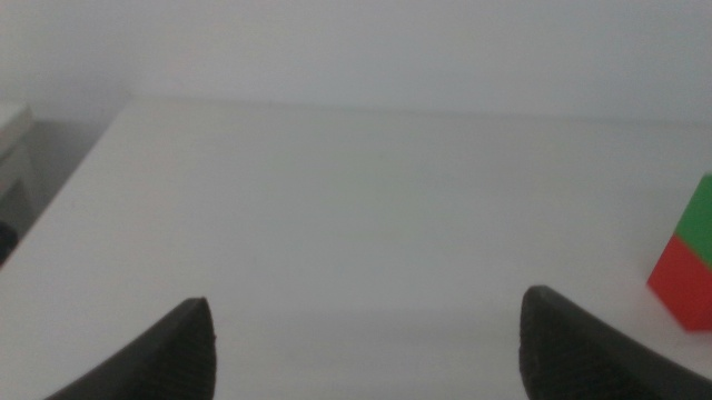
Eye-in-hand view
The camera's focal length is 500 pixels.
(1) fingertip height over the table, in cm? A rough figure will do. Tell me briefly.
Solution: The tips are 17 centimetres up.
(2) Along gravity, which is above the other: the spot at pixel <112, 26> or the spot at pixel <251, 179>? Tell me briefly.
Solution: The spot at pixel <112, 26> is higher.
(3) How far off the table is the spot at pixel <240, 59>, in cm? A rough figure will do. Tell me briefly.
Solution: Its height is 6 centimetres.
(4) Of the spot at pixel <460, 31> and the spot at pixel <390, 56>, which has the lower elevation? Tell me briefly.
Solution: The spot at pixel <390, 56> is lower.
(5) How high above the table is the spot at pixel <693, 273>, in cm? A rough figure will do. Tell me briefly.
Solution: Its height is 4 centimetres.
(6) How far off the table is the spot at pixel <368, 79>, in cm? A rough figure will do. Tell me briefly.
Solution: It's 5 centimetres up.
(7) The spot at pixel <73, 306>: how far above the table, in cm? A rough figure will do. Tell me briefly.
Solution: Its height is 0 centimetres.
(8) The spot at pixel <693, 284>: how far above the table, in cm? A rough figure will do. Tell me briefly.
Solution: Its height is 4 centimetres.
